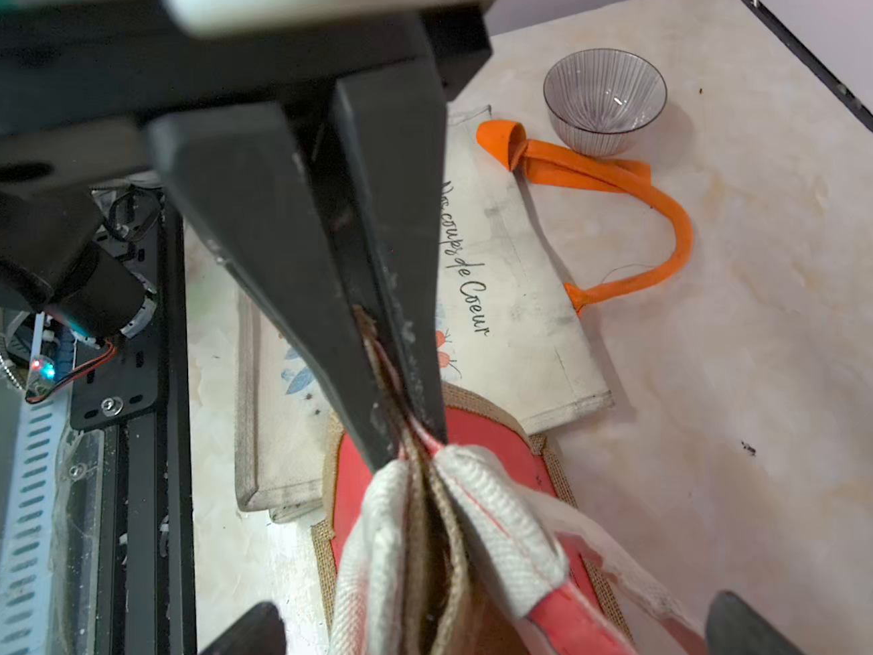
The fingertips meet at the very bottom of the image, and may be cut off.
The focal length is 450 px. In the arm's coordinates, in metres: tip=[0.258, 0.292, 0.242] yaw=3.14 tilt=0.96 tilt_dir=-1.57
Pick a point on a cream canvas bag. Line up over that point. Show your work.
Cream canvas bag: pixel (515, 317)
Going straight down, the gripper lands at: (498, 626)
Gap right in the picture ≈ 0.013 m
Gap up in the picture ≈ 0.211 m
Picture right, in the arm's axes = (cos(yaw), sin(yaw)) = (cos(3.14), sin(3.14)) = (-1.000, 0.002)
Picture up, in the arm's axes = (-sin(yaw), cos(yaw)) = (-0.002, -1.000)
Move = gap right × picture right + gap up × picture up = 0.013 × (-1.000, 0.002) + 0.211 × (-0.002, -1.000) = (-0.013, -0.211) m
Goal = tip + move = (0.258, 0.292) + (-0.013, -0.211) = (0.245, 0.081) m
Distance to move = √((-0.013)² + (-0.211)²) = 0.211 m
Lined up before the move (within 0.02 m)? 0.211 ≥ 0.02, so no
